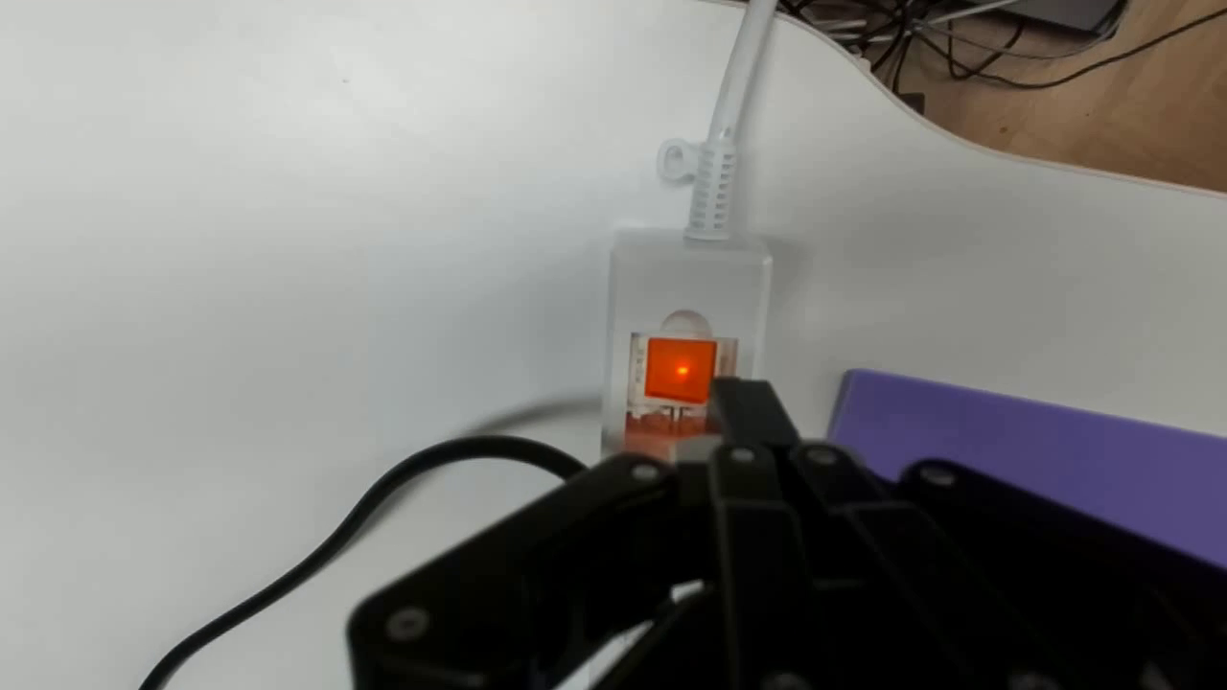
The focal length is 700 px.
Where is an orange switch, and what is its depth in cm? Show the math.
Pixel: (679, 357)
Edges: (646, 368), (713, 373)
Span in pixels = sqrt((713 - 646)**2 + (373 - 368)**2) = 67 px
Physical span ~ 2.1 cm
Depth = focal length * physical span / span in pixels = 700 * 2.1 / 67 = 21.9 cm
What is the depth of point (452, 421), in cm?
26.9
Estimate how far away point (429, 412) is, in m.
0.27
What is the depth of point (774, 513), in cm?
10.3
